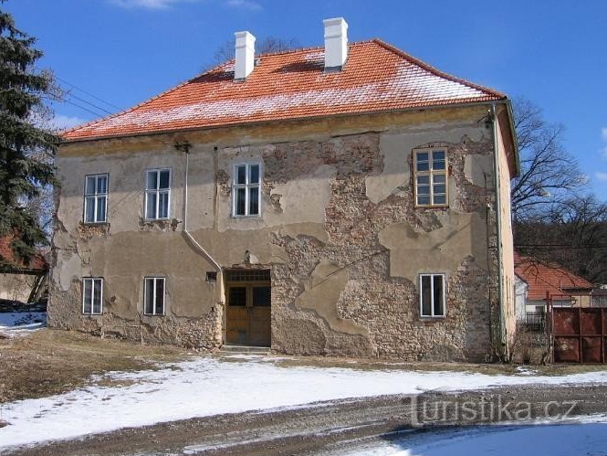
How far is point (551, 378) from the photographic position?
1402 centimetres

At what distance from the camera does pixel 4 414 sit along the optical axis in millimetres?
9486

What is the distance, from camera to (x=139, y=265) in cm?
1995

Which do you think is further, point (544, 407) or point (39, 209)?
point (39, 209)

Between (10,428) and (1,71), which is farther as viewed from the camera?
(1,71)

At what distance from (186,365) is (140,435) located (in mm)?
7175

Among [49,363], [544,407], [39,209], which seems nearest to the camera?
[544,407]

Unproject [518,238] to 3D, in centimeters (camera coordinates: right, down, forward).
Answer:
(1308, 61, 4072)

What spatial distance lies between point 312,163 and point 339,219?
1.78 metres

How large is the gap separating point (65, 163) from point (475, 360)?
1385 cm

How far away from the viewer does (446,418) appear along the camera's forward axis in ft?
31.4

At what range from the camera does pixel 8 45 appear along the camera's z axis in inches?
671

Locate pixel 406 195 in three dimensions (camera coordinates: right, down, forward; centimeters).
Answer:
(271, -86, 1756)

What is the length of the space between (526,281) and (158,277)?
30.3 meters

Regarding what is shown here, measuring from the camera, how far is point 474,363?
650 inches

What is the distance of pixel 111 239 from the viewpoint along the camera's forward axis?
20411 mm

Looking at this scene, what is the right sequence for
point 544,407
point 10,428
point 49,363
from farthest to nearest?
point 49,363 > point 544,407 > point 10,428

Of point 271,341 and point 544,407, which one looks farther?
point 271,341

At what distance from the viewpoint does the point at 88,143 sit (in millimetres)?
20836

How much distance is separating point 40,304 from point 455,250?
2044cm

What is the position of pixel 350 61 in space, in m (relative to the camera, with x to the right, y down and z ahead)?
(1.47, -5.25, 21.08)

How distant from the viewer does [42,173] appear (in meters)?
17.9

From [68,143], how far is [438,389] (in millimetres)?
14201
